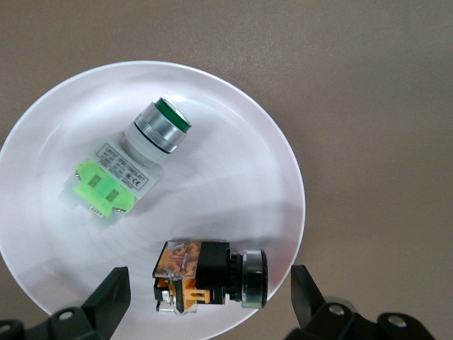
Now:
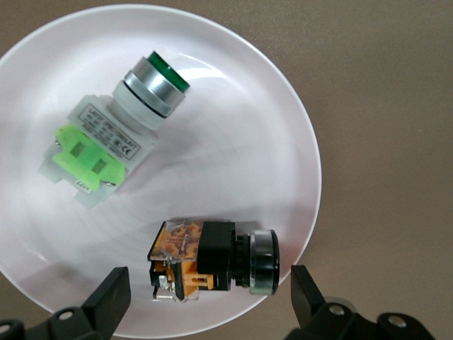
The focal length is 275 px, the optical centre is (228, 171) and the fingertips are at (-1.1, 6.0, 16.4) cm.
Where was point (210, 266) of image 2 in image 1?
[207, 282]
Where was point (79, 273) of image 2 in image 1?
[88, 288]
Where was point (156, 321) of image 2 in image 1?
[159, 332]
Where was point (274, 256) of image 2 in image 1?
[264, 273]
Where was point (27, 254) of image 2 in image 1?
[41, 269]
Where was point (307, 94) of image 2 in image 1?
[292, 129]
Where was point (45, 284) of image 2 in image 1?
[54, 295]
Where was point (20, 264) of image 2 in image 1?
[34, 277]
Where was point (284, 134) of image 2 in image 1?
[273, 165]
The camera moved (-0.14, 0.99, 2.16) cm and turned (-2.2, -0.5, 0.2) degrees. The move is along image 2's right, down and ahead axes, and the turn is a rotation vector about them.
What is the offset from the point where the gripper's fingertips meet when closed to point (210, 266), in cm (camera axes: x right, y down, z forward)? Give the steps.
In image 1: (207, 282)
Lens distortion: small
Corrected for the turn = (207, 282) rotated by (2.2, 0.5, -0.2) degrees = (210, 270)
Parallax in y = 270 - 266 = 4 px, too small to triangulate
Depth by eye ≈ 13.9 cm
Right of the camera = (x - centre x) * depth / focal length = (210 - 228) * 13.9 / 275 = -0.9 cm
Down from the camera = (y - centre y) * depth / focal length = (266 - 171) * 13.9 / 275 = 4.8 cm
Offset = (right, down, depth) - fingertips = (-0.9, 4.8, 13.9) - (-1.1, 6.0, 16.4) = (0.2, -1.2, -2.5) cm
Would the fingertips close on that exact spot? maybe
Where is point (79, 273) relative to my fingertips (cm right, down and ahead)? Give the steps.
In image 1: (88, 288)
Lens distortion: small
Corrected for the turn = (88, 288) rotated by (2.2, 0.5, -0.2) degrees = (94, 276)
Parallax in x = 94 - 79 = 15 px
Pixels from centre = 94 - 228 = -134 px
Depth = (focal length * move right - pixels from centre * move ahead) / parallax = (275 * (-0.14) - (-134) * 2.16) / 15 = (-38.5 - (-289.44)) / 15 = 250.94 / 15 = 16.7 cm
Right of the camera = (x - centre x) * depth / focal length = (79 - 228) * 16.7 / 275 = -9.0 cm
Down from the camera = (y - centre y) * depth / focal length = (273 - 171) * 16.7 / 275 = 6.2 cm
Offset = (right, down, depth) - fingertips = (-9.0, 6.2, 16.7) - (-1.1, 6.0, 16.4) = (-7.9, 0.2, 0.3) cm
Would the fingertips close on that exact spot? no
